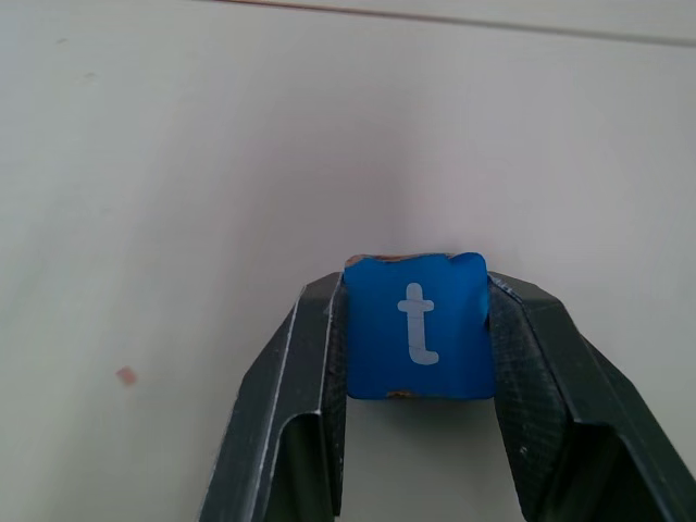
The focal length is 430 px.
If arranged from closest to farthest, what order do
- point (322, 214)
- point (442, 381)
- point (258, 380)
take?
point (258, 380)
point (442, 381)
point (322, 214)

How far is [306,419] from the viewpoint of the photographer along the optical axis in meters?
0.061

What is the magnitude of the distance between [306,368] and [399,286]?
3.7 cm

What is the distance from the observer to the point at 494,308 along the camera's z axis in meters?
0.090

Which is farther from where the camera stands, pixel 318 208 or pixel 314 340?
pixel 318 208

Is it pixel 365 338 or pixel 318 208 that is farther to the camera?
pixel 318 208

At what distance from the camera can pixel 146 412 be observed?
10.0 centimetres

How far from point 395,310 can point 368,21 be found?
0.367ft

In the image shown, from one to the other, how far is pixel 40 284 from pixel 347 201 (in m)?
0.086

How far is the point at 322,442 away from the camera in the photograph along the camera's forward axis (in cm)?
6.3

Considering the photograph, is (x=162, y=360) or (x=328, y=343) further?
(x=162, y=360)

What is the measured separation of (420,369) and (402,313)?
1.3 cm

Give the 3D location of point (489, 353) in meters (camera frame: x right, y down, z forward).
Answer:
(0.031, 0.020, 0.089)

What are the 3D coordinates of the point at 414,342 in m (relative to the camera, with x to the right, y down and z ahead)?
(0.015, 0.018, 0.092)

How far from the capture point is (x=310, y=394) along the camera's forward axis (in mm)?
63

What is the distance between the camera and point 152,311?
10.9cm

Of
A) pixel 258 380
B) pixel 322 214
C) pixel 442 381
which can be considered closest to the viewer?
pixel 258 380

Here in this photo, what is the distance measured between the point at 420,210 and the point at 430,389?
0.054 metres

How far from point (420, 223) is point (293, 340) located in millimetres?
62

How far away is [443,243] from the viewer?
11.8 cm

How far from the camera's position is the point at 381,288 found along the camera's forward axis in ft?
0.318

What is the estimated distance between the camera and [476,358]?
0.089 m

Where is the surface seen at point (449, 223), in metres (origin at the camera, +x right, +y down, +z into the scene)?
(0.030, -0.010, 0.121)
